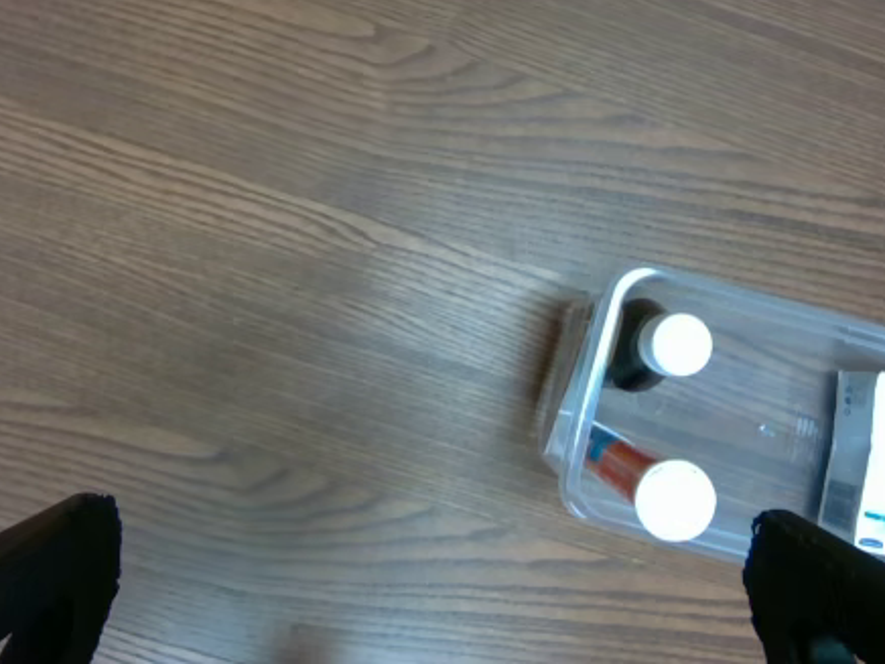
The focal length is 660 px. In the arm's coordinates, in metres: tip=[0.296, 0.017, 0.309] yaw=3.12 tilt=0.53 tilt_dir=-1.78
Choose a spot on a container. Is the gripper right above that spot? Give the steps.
Container: pixel (737, 419)
Going straight down, the gripper lands at: (374, 389)
Gap right in the image ≈ 0.237 m
Gap up in the image ≈ -0.019 m
Image right, in the arm's axes = (cos(yaw), sin(yaw)) = (cos(3.12), sin(3.12)) = (-1.000, 0.022)
Image up, in the arm's axes = (-sin(yaw), cos(yaw)) = (-0.022, -1.000)
Move = gap right × image right + gap up × image up = 0.237 × (-1.000, 0.022) + (-0.019) × (-0.022, -1.000) = (-0.237, 0.024) m
Goal = tip + move = (0.296, 0.017) + (-0.237, 0.024) = (0.059, 0.041) m
Distance to move = √((-0.237)² + 0.024²) = 0.238 m
Lined up (within 0.02 m)? 0.238 ≥ 0.02, so no
